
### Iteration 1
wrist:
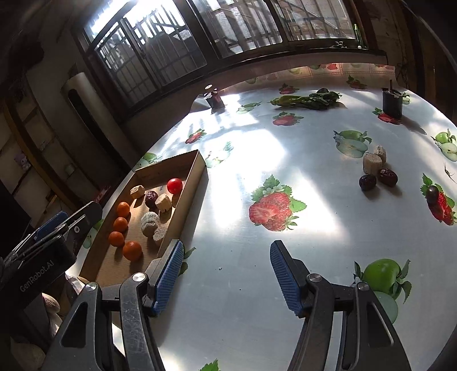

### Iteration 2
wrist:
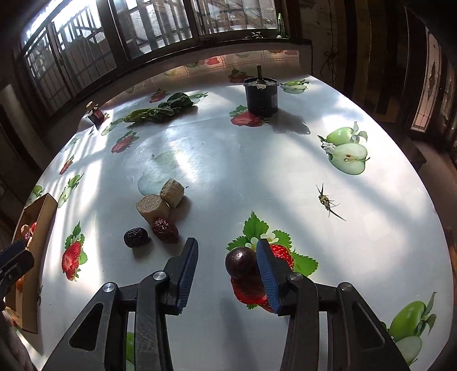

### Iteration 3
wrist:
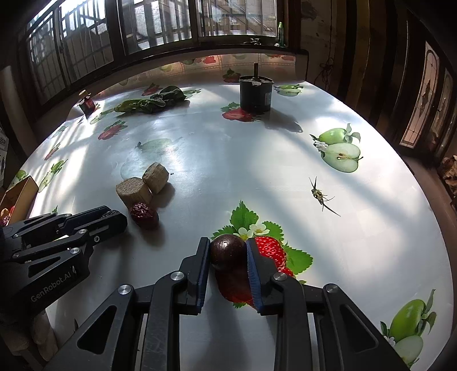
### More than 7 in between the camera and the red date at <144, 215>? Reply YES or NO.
NO

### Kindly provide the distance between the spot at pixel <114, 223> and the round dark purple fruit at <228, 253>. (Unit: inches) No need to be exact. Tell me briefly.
Somewhere around 4 in.

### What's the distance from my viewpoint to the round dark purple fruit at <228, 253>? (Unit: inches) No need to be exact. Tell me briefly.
4 in from the camera.

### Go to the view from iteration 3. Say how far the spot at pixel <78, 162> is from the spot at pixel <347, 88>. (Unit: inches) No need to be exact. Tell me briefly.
Close to 55 in.

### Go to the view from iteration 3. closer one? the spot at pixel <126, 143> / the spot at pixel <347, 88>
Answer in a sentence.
The nearer one is the spot at pixel <126, 143>.

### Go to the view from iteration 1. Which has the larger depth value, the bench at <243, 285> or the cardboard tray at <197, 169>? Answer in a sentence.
The cardboard tray is further.

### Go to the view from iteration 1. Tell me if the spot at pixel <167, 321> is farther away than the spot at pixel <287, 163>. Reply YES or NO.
NO

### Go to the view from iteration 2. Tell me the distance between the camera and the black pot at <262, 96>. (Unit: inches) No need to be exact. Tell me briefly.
Roughly 10 in.

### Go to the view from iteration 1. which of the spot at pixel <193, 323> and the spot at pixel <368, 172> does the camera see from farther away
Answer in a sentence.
The more distant is the spot at pixel <368, 172>.

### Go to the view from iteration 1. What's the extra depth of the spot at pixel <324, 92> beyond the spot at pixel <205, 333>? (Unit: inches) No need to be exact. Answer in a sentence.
The gap is 8 in.

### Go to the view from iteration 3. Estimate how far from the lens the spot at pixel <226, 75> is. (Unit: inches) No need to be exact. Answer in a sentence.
The depth is 18 in.

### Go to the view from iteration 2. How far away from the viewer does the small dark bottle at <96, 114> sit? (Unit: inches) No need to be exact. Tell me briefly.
Around 19 in.

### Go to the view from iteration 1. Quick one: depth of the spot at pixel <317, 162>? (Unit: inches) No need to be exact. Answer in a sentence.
It's about 9 in away.

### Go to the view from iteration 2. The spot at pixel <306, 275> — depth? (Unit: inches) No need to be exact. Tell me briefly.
Roughly 5 in from the viewpoint.

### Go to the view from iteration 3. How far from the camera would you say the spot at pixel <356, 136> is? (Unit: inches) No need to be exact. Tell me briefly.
7 in.

